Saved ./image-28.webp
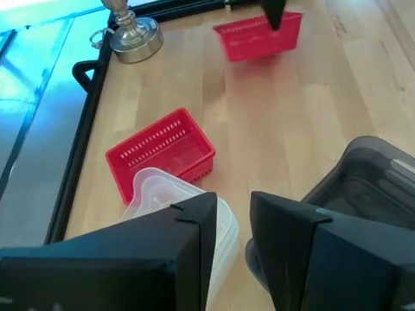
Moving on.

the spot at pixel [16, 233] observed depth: 157.8cm.
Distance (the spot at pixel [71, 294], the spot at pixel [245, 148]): 45.5cm.
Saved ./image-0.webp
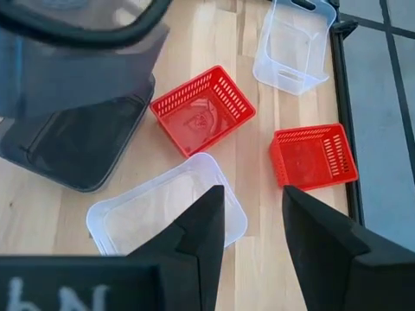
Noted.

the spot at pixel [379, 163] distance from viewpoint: 168.2cm.
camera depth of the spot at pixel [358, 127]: 170.7cm.
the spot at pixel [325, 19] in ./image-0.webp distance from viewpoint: 61.3cm.
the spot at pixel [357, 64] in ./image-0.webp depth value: 183.2cm.
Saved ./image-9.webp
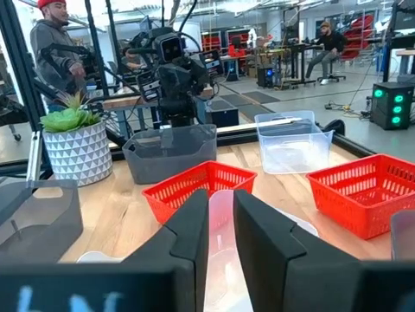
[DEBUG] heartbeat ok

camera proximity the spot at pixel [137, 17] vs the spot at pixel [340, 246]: The spot at pixel [340, 246].
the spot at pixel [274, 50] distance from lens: 491.1cm.
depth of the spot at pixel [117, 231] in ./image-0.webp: 46.1cm.
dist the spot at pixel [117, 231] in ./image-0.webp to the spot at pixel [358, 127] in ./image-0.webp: 168.0cm.
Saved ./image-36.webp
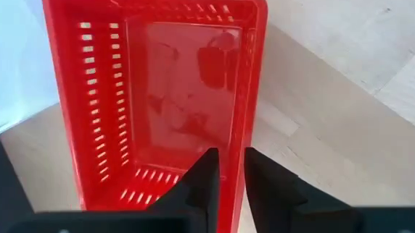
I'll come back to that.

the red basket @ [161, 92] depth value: 19.1cm.
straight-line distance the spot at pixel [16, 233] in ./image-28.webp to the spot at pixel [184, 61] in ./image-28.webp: 153.8cm.
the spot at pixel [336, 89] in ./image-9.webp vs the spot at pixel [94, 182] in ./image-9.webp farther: The spot at pixel [336, 89] in ./image-9.webp.
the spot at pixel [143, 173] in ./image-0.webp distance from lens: 49.2cm.
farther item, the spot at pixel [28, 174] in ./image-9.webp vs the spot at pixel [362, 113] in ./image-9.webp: The spot at pixel [362, 113] in ./image-9.webp.
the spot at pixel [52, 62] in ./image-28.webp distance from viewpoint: 250.3cm.
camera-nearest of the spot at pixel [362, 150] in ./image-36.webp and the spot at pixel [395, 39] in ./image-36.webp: The spot at pixel [395, 39] in ./image-36.webp.
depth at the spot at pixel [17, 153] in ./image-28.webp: 194.5cm.
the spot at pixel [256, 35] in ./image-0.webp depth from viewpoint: 62.4cm.
